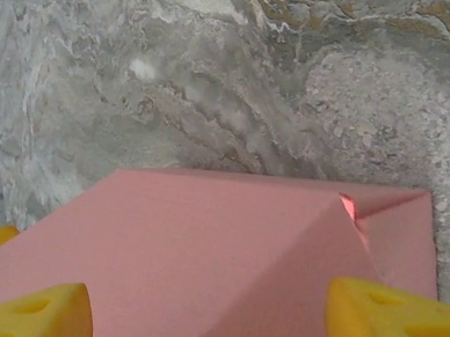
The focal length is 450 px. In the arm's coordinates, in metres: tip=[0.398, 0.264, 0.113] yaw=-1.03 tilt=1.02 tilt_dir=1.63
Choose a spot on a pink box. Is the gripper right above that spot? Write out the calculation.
Pink box: pixel (208, 269)
Where the gripper would land: (339, 261)
Error right in the picture: about -0.025 m
Error up in the picture: about -0.003 m
Picture right, in the arm's axes = (cos(yaw), sin(yaw)) = (cos(-1.03), sin(-1.03)) = (0.515, -0.857)
Picture up, in the arm's axes = (-sin(yaw), cos(yaw)) = (0.857, 0.515)
Move = error right * picture right + error up * picture up = -0.025 * (0.515, -0.857) + (-0.003) * (0.857, 0.515) = (-0.015, 0.020) m
New position = tip + move = (0.398, 0.264) + (-0.015, 0.020) = (0.383, 0.284) m
Length of the move = sqrt((-0.015)^2 + 0.020^2) = 0.025 m
Lined up (within 0.02 m)? 0.025 >= 0.02, so no
